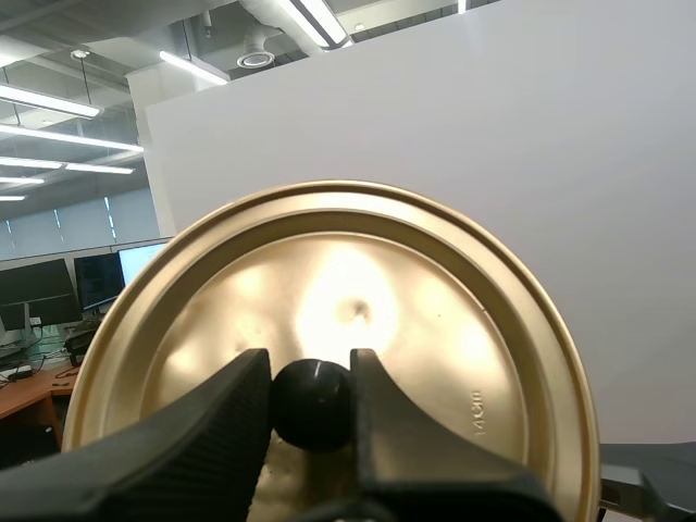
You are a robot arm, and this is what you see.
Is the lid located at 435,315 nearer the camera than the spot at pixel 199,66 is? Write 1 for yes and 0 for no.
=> 1
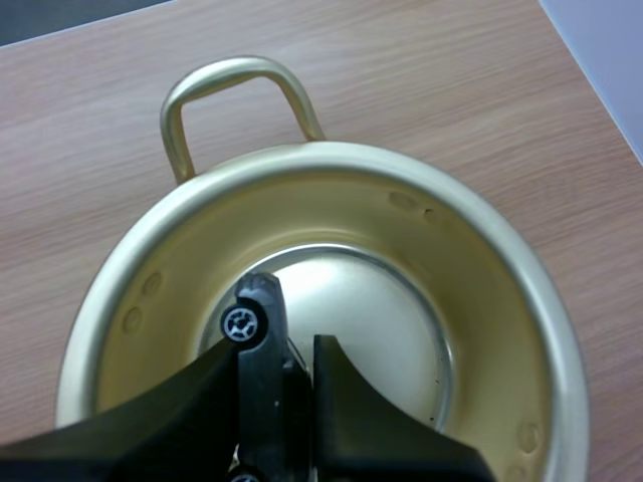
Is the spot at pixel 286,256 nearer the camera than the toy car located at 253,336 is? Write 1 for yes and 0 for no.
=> 0
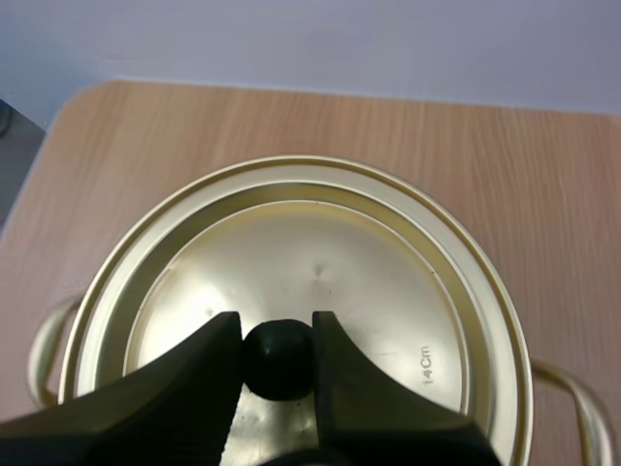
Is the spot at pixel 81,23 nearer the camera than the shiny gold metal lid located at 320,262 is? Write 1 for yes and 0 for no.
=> 0
